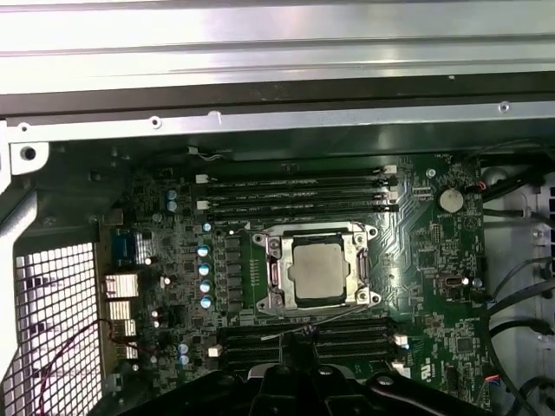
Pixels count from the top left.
Along the camera's viewing axis, the surface at [165, 210] is 28.3 centimetres out.
The depth of the surface at [189, 48] is 30.0 centimetres.
The camera is separated from the surface at [290, 185] by 28.3 centimetres.
The picture puts the surface at [264, 319] at a depth of 28.5 centimetres.
Judging by eye, the surface at [294, 377] is 10.4 centimetres from the camera.
From the lens, the surface at [234, 310] is about 27.9 centimetres away.
The distance between the lens and the surface at [156, 296] is 28.3 centimetres.
